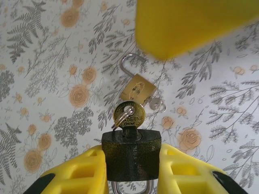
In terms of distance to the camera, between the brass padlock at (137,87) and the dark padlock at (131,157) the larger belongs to the brass padlock.
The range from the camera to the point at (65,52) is 31.4 cm.
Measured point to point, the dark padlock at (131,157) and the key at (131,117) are 2.1 cm apart.
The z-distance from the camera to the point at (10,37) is 36.8 cm.
